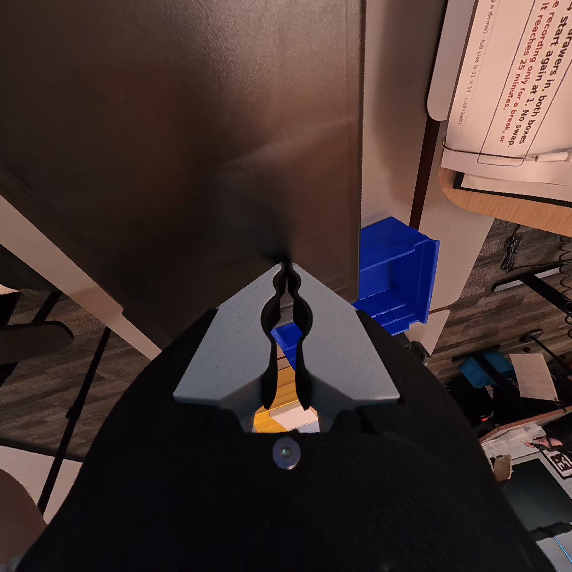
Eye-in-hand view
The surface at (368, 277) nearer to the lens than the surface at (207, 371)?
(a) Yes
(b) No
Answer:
(b) No
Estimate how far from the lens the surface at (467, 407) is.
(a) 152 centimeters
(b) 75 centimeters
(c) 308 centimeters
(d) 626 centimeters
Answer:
(c) 308 centimeters
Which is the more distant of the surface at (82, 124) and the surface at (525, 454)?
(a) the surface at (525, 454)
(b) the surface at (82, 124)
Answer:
(a) the surface at (525, 454)
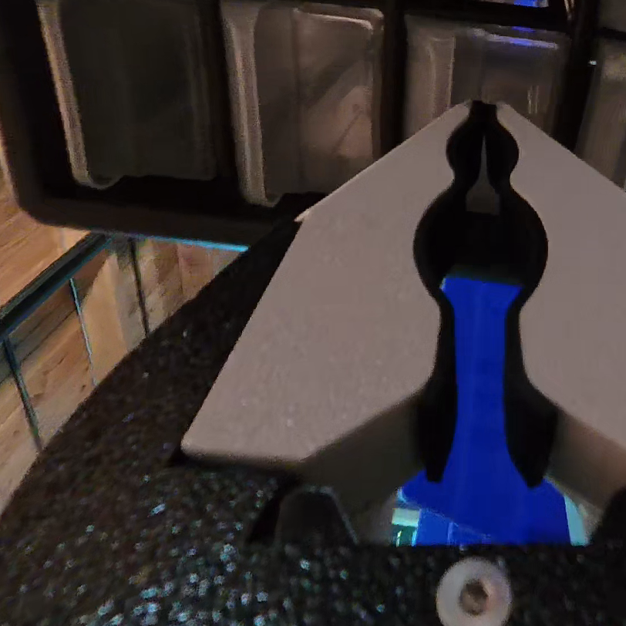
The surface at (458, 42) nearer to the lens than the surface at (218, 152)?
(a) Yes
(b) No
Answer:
(a) Yes
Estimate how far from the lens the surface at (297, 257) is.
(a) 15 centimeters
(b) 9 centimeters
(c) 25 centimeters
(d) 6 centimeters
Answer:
(b) 9 centimeters
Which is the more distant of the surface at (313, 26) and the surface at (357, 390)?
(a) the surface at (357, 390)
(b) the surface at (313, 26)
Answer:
(b) the surface at (313, 26)
